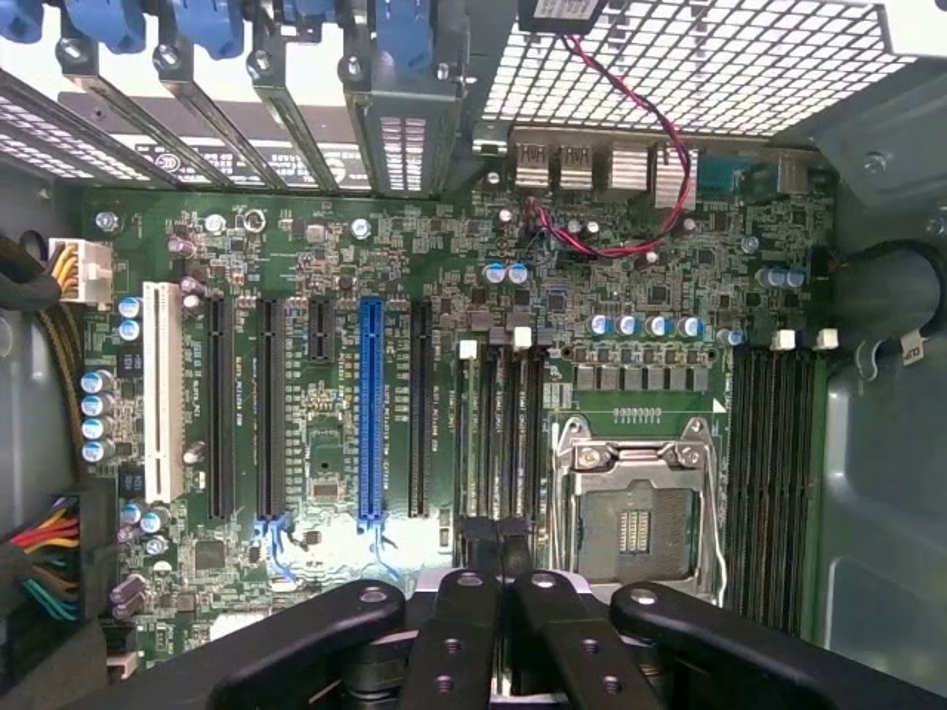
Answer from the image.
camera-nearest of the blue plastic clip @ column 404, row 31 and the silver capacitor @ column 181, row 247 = the blue plastic clip
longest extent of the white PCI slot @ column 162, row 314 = 0.08 meters
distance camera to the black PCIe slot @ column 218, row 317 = 0.23 meters
